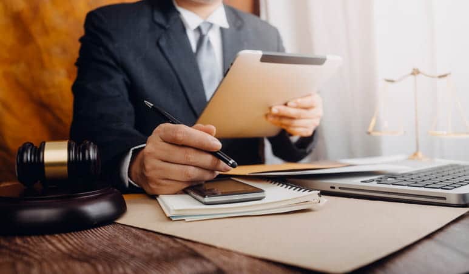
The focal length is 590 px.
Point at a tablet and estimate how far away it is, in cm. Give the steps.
Location: (263, 90)
Endpoints: (198, 123), (338, 56)
Size in pixels = sqrt((338 - 198)**2 + (123 - 56)**2) = 155 px
Physical size ~ 23.0 cm
Depth = focal length * physical size / size in pixels = 590 * 23.0 / 155 = 87.5 cm
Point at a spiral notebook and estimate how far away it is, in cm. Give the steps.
Location: (266, 205)
Endpoints: (162, 209), (323, 198)
Size in pixels = sqrt((323 - 162)**2 + (209 - 198)**2) = 161 px
Physical size ~ 17.8 cm
Depth = focal length * physical size / size in pixels = 590 * 17.8 / 161 = 65.2 cm
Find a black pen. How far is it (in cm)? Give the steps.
Location: (177, 122)
Endpoints: (143, 101), (235, 167)
Size in pixels = sqrt((235 - 143)**2 + (167 - 101)**2) = 113 px
Physical size ~ 13.7 cm
Depth = focal length * physical size / size in pixels = 590 * 13.7 / 113 = 71.5 cm
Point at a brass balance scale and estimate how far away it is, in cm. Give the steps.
Location: (435, 127)
Endpoints: (373, 115), (463, 111)
Size in pixels = sqrt((463 - 373)**2 + (115 - 111)**2) = 90 px
Physical size ~ 16.0 cm
Depth = focal length * physical size / size in pixels = 590 * 16.0 / 90 = 104.9 cm
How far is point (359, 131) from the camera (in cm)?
120.5
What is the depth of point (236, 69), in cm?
80.4
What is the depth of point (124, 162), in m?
0.792
